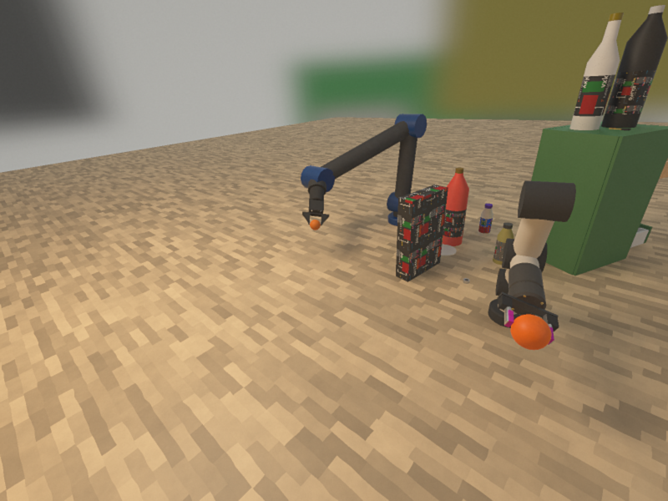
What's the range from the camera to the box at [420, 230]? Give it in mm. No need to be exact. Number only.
1046
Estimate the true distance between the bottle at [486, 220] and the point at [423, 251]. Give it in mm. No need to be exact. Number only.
434
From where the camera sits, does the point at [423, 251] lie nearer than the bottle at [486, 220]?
yes
